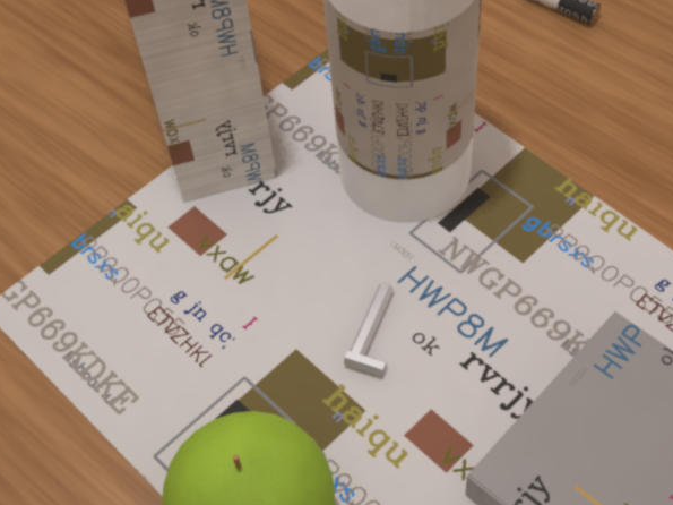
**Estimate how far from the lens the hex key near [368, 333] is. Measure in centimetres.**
58.9 centimetres

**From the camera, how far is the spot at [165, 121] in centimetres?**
59.4 centimetres

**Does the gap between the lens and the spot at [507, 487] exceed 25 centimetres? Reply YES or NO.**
YES

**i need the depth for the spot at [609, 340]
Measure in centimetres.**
55.8 centimetres

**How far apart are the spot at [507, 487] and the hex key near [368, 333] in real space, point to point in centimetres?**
11.4 centimetres

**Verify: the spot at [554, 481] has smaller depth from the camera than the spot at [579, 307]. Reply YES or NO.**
YES

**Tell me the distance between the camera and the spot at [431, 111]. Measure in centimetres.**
55.9 centimetres

